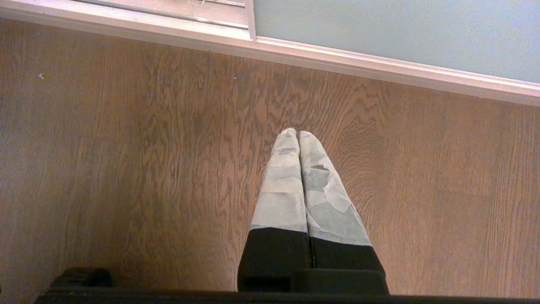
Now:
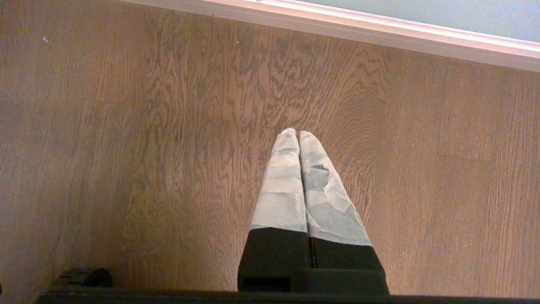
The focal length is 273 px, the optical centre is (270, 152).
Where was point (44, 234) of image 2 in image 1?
[40, 272]
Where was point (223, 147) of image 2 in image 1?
[220, 184]
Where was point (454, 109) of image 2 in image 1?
[454, 144]
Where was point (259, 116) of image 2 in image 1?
[257, 152]
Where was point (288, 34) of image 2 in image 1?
[285, 70]
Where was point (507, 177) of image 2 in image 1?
[506, 212]
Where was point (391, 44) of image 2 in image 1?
[389, 80]
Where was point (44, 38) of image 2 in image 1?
[39, 74]
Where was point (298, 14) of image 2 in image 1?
[295, 53]
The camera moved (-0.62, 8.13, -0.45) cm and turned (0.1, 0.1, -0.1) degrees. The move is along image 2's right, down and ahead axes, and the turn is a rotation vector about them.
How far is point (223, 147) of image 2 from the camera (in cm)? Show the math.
Match in image 1: (220, 184)
Lens distortion: small
With the camera's turn undone = (220, 184) rotated by (-0.1, -0.1, 0.1) degrees = (219, 184)
Disparity in y = 184 - 147 = 37 px
Pixels from centre = 184 - 152 = 32 px
Depth = (focal length · move down - pixels from centre · move ahead) / disparity = (273 · 8.13 - 32 · (-0.45)) / 37 = (2219.49 - (-14.4)) / 37 = 2233.89 / 37 = 60.4 cm
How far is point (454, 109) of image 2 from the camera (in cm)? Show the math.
Match in image 1: (454, 144)
Lens distortion: small
With the camera's turn undone = (454, 144) rotated by (-0.1, -0.1, 0.1) degrees = (453, 145)
Disparity in y = 145 - 109 = 36 px
Pixels from centre = 145 - 152 = -7 px
Depth = (focal length · move down - pixels from centre · move ahead) / disparity = (273 · 8.13 - (-7) · (-0.45)) / 36 = (2219.49 - 3.15) / 36 = 2216.34 / 36 = 61.6 cm
